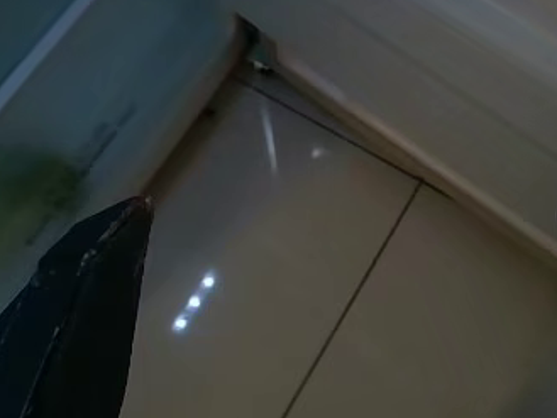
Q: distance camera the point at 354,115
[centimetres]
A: 75 centimetres.
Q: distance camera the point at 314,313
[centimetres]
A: 73 centimetres.
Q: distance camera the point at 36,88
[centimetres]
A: 50 centimetres.
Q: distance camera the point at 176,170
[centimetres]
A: 77 centimetres.
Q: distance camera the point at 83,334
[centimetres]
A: 8 centimetres.
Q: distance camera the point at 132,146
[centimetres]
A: 70 centimetres.
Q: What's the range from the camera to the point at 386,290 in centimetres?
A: 72 centimetres.
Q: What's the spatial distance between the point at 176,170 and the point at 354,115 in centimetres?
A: 21 centimetres.
